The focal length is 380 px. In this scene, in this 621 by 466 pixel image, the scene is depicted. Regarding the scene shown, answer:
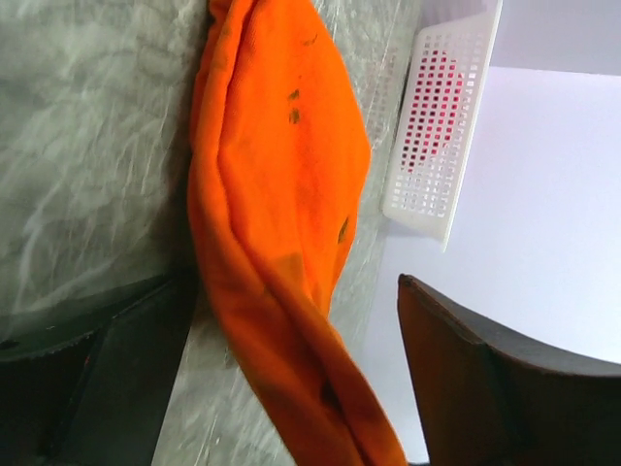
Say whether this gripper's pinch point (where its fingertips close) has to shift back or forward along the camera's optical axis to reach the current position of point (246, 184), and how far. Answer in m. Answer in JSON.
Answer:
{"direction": "back", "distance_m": 0.022}

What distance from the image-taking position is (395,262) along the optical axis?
0.79 m

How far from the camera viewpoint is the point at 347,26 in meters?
0.27

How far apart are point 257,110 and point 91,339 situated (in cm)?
8.6

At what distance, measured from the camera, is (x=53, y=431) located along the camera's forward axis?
0.228 feet

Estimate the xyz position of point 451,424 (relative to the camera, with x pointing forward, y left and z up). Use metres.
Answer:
(0.090, -0.034, -0.045)

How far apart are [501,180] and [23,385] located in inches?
31.53

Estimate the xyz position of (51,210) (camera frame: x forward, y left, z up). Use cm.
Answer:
(9.3, 6.3, 0.6)

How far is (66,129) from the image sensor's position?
0.09 metres

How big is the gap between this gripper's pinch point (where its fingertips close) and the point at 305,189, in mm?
48

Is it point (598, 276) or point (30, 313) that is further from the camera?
point (598, 276)

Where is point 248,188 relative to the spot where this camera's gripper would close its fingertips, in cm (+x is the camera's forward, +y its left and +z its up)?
(-2.0, 1.5, 3.3)

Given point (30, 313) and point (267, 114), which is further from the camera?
point (267, 114)

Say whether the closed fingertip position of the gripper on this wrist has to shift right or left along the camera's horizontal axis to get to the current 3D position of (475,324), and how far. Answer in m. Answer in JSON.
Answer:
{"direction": "right", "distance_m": 0.047}

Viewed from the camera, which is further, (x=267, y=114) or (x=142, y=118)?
(x=267, y=114)

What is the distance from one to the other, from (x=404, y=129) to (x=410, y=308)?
478mm

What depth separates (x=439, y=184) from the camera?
20.73 inches

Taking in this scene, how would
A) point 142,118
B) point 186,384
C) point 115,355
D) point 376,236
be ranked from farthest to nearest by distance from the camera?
point 376,236
point 186,384
point 142,118
point 115,355

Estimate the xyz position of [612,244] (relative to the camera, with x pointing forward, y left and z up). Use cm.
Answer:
(67.9, -54.9, -1.6)

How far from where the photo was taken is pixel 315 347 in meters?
0.12

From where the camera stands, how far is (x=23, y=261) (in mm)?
89

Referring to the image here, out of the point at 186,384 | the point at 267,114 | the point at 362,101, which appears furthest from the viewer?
the point at 362,101

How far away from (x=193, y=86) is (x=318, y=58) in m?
0.05

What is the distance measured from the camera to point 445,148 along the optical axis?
51.9cm

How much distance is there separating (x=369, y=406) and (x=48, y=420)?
0.284 ft

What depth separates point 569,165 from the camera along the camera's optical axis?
2.282 ft

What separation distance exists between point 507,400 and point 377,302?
0.76 m
